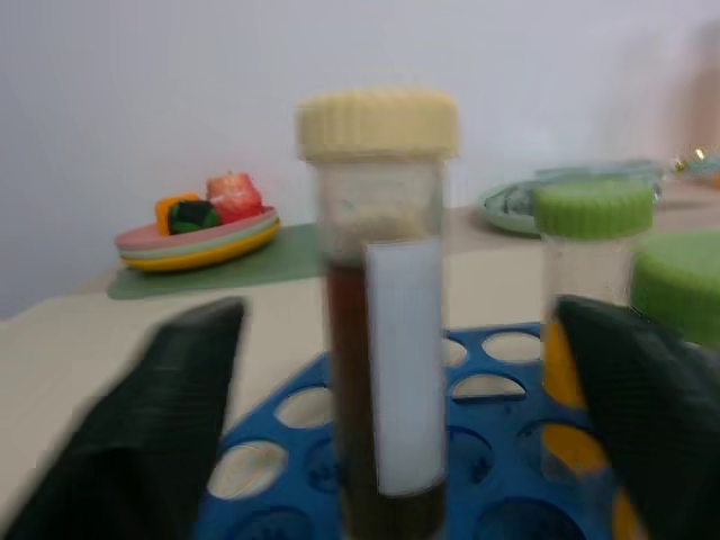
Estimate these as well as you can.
Compute the depth of the point at (588,307) in camera coordinates. Answer in mm. Digits only. Answer: 90
What's the z-distance of the point at (440,183) from the camera? Answer in mm. Digits only. Answer: 89
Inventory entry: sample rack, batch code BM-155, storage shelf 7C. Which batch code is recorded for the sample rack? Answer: BM-155
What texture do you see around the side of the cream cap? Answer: Fine vertical ridges
Roughly how far is the brown tube at (380,326) from the point at (666,288) in the actual scene? Answer in mm. Digits only. Answer: 53
What's the depth of the point at (197,268) in this frame? Answer in mm. Digits only. Answer: 525
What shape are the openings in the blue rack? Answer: The openings in the rack are round.
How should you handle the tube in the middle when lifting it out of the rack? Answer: Grip gently and keep it upright
